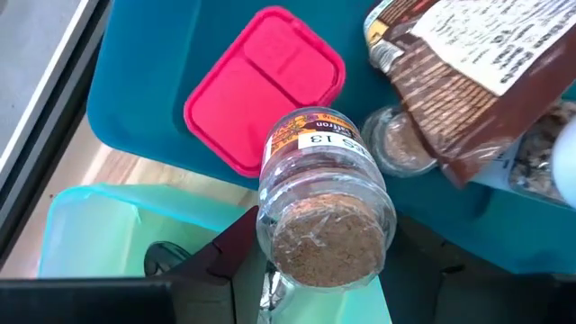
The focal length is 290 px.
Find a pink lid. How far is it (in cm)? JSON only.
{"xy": [265, 85], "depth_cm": 11.9}
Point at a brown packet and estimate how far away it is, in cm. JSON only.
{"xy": [468, 82], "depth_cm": 12.2}
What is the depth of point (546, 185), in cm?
11.5
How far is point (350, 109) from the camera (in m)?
0.200
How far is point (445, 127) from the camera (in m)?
0.127
